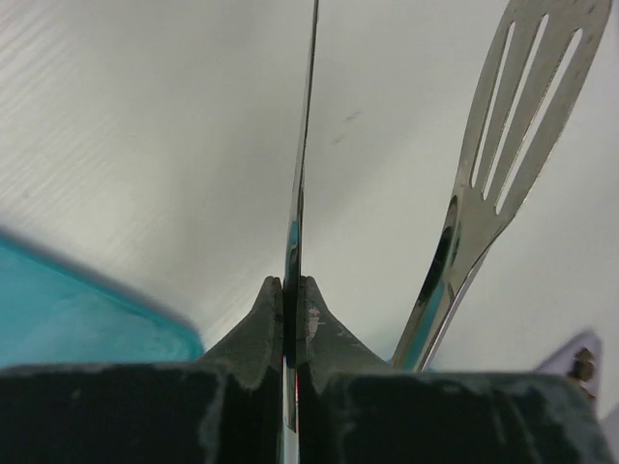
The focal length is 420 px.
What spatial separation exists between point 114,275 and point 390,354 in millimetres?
257

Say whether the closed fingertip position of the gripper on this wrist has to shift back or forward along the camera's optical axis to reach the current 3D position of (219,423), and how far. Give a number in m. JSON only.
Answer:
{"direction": "back", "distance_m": 0.117}

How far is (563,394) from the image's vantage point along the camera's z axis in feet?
0.107

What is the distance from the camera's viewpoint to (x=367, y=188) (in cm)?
30.2

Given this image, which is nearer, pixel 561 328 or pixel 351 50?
pixel 351 50

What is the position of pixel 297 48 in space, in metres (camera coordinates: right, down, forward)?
(-0.007, -0.105, 0.240)

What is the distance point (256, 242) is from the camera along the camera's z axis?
27.8cm

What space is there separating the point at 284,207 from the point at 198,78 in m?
0.096

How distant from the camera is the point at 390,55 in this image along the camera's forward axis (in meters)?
0.268

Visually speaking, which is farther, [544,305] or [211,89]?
[544,305]

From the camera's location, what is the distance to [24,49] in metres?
0.183

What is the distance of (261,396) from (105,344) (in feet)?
0.829

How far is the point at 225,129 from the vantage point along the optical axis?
239 millimetres

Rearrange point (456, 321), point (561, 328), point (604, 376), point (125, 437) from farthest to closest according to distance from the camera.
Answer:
1. point (604, 376)
2. point (561, 328)
3. point (456, 321)
4. point (125, 437)

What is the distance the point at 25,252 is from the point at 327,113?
7.45 inches

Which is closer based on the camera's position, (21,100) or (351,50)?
(21,100)

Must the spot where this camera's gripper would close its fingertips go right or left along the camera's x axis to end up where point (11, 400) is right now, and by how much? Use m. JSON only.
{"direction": "left", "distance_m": 0.017}

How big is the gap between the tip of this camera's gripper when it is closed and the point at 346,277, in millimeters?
183

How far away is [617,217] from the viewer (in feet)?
1.582

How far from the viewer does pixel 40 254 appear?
21.9cm

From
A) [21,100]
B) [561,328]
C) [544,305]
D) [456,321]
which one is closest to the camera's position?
[21,100]

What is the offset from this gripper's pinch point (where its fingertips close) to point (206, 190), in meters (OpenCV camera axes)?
(-0.055, -0.044, 0.099)

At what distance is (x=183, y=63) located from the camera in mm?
215

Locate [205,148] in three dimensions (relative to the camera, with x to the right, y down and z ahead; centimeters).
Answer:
(-6.0, -4.8, 23.8)

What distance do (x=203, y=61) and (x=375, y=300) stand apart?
0.228 metres

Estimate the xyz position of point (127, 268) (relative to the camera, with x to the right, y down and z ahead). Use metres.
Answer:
(-0.108, 0.022, 0.244)

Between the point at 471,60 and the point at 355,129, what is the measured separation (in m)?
0.103
